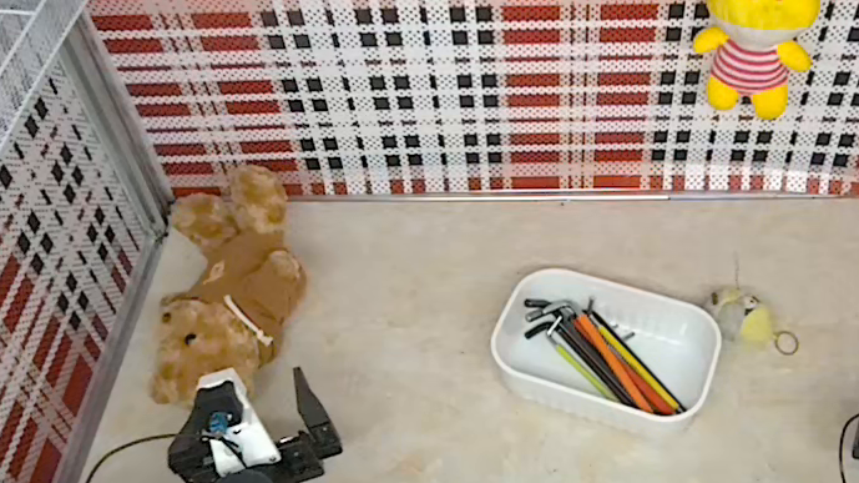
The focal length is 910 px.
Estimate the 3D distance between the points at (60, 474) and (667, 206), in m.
0.822
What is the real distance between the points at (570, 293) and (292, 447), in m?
0.415
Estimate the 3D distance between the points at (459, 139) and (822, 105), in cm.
47.9
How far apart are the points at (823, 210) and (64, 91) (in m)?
0.979
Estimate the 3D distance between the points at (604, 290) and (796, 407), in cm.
25.7
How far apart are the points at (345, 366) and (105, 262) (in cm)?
35.5
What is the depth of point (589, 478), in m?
0.979
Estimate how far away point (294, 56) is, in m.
1.112
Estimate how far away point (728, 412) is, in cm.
102.5
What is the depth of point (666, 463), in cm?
99.4
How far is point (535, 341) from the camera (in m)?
1.091
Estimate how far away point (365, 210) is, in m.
1.276
